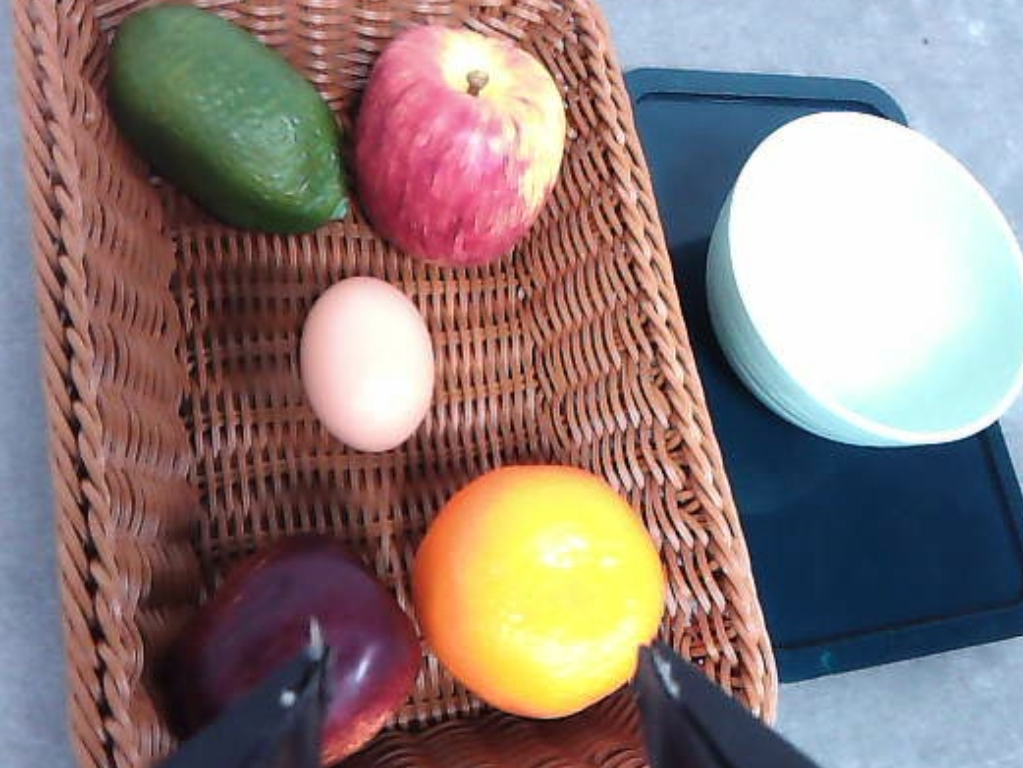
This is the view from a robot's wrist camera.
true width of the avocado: 0.05 m
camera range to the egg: 0.28 m
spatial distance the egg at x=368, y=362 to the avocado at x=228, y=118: 0.09 m
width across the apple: 0.07 m
